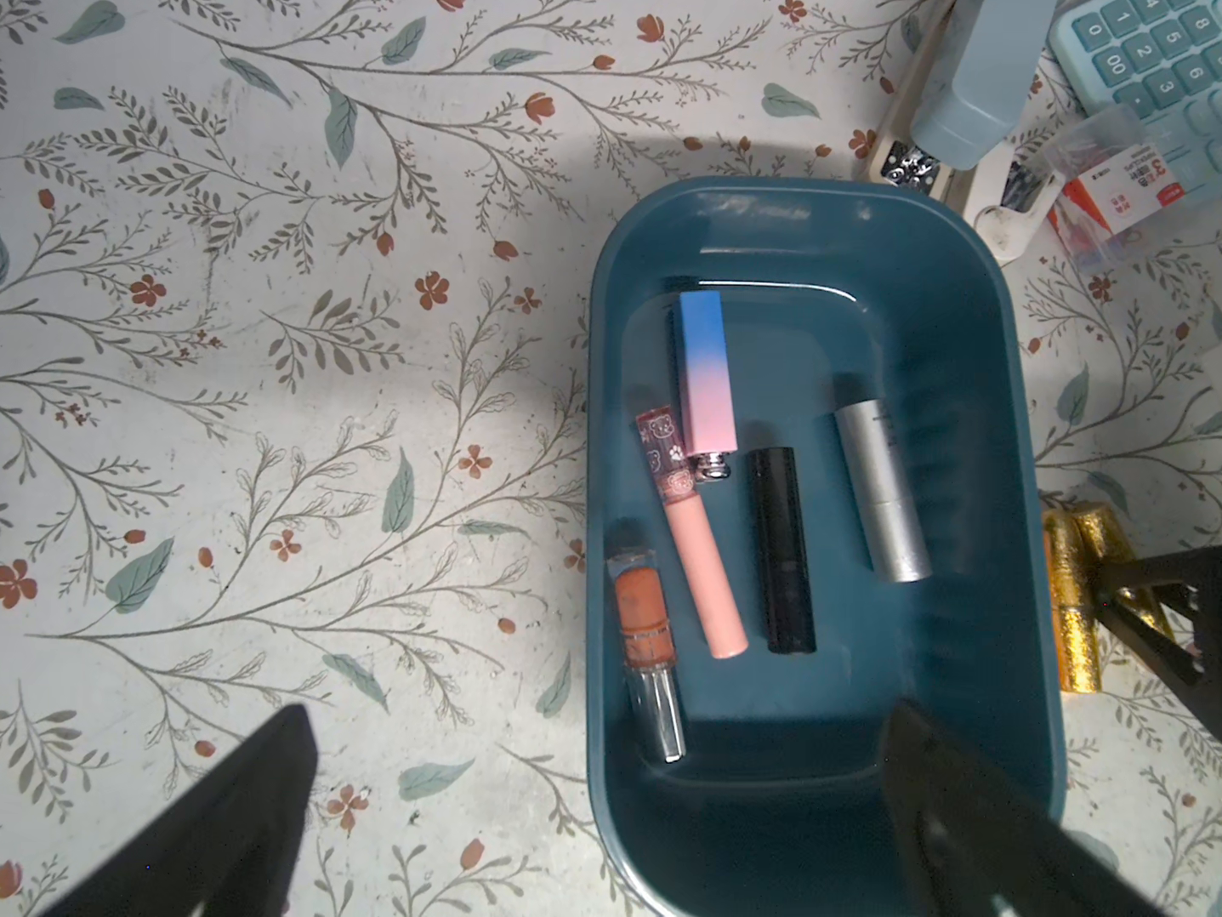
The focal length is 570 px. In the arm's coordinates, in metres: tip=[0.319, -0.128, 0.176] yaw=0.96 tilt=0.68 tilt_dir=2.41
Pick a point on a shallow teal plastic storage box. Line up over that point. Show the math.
Shallow teal plastic storage box: pixel (862, 287)
Where the gripper would land: (558, 607)
Offset right in the picture ≈ 0.143 m
Offset up in the picture ≈ 0.136 m
Picture right, in the arm's axes = (cos(yaw), sin(yaw)) = (cos(0.96), sin(0.96)) = (0.574, 0.819)
Picture up, in the arm's axes = (-sin(yaw), cos(yaw)) = (-0.819, 0.574)
Move = offset right * picture right + offset up * picture up = 0.143 * (0.574, 0.819) + 0.136 * (-0.819, 0.574) = (-0.029, 0.195) m
Goal = tip + move = (0.319, -0.128) + (-0.029, 0.195) = (0.290, 0.067) m
Length of the move = sqrt((-0.029)^2 + 0.195^2) = 0.197 m
Lined up to begin with (within 0.02 m)? 0.197 >= 0.02, so no
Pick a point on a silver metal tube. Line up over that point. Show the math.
Silver metal tube: pixel (885, 504)
Where the gripper would land: (558, 607)
Offset right in the picture ≈ 0.142 m
Offset up in the picture ≈ 0.042 m
Picture right, in the arm's axes = (cos(yaw), sin(yaw)) = (cos(0.96), sin(0.96)) = (0.574, 0.819)
Picture up, in the arm's axes = (-sin(yaw), cos(yaw)) = (-0.819, 0.574)
Move = offset right * picture right + offset up * picture up = 0.142 * (0.574, 0.819) + 0.042 * (-0.819, 0.574) = (0.047, 0.140) m
Goal = tip + move = (0.319, -0.128) + (0.047, 0.140) = (0.366, 0.012) m
Length of the move = sqrt(0.047^2 + 0.140^2) = 0.148 m
Lined up to begin with (within 0.02 m)? 0.148 >= 0.02, so no
